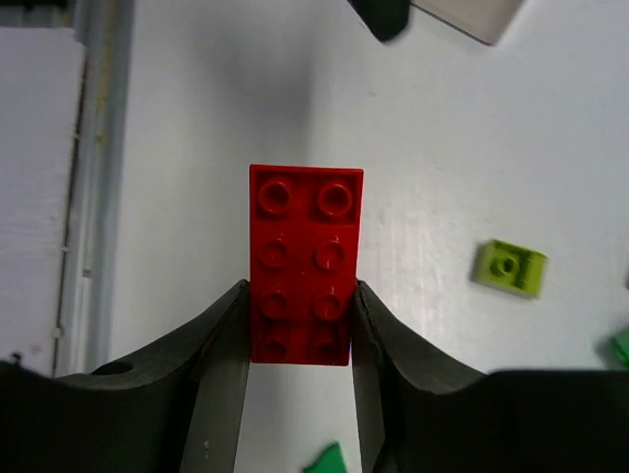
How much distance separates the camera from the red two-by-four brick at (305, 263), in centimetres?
12.7cm from the camera.

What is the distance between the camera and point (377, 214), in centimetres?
Looks like 33.9cm.

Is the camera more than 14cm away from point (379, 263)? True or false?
True

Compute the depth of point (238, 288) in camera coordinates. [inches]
About 5.3in from the camera.

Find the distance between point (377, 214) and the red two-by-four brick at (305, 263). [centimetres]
About 22.0cm, straight-line.

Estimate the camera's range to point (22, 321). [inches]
12.9in.

